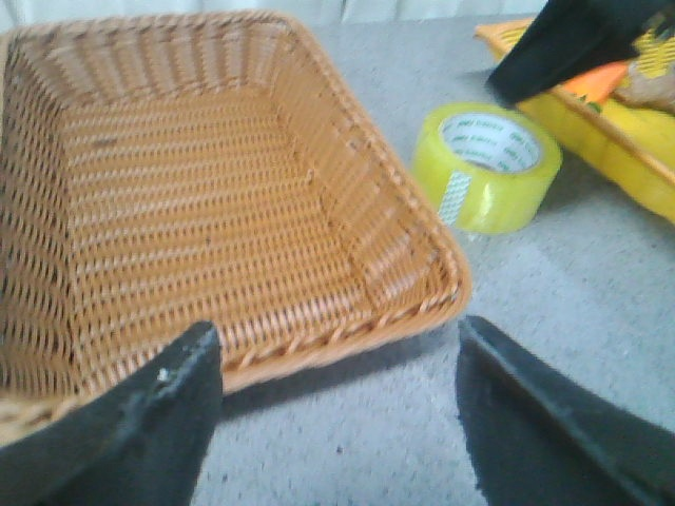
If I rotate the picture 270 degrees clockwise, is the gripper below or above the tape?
Below

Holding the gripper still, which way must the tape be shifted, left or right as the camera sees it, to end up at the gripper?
Left

